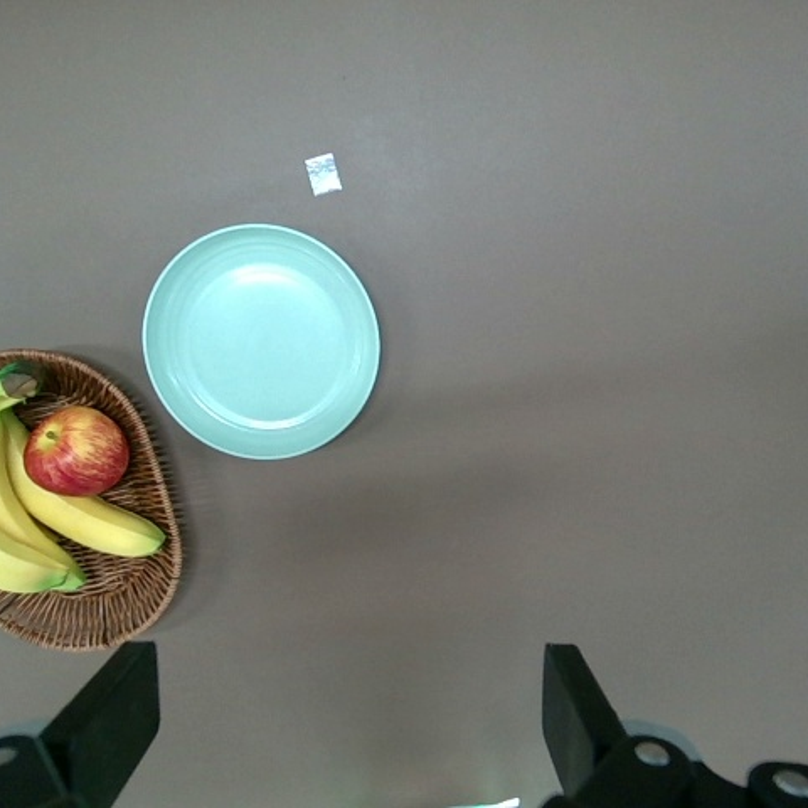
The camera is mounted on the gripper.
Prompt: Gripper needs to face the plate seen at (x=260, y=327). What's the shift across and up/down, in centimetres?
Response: left 10.7 cm and up 9.9 cm

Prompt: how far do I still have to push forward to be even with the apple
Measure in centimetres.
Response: 34.9 cm

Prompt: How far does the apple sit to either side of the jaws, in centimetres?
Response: left 24.1 cm

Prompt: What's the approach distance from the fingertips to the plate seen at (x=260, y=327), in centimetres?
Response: 41.1 cm

